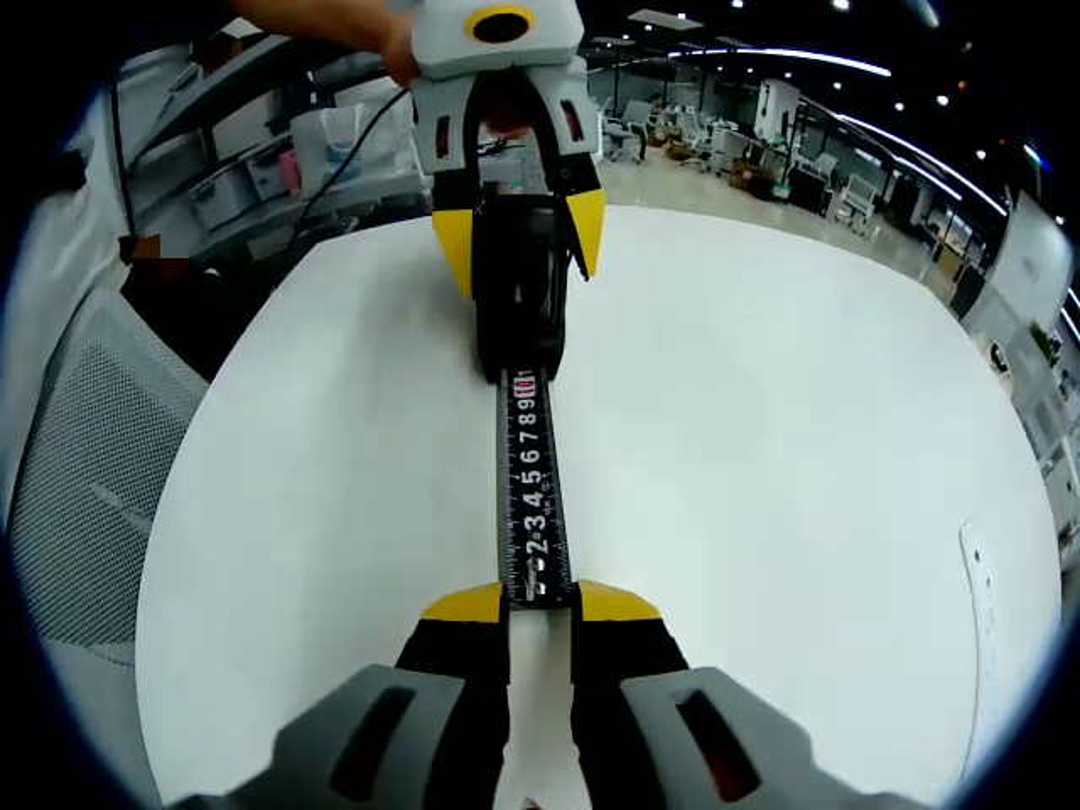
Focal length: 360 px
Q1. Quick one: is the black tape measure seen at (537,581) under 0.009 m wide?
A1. Nope

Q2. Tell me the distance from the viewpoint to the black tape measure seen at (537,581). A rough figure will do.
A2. About 0.12 m

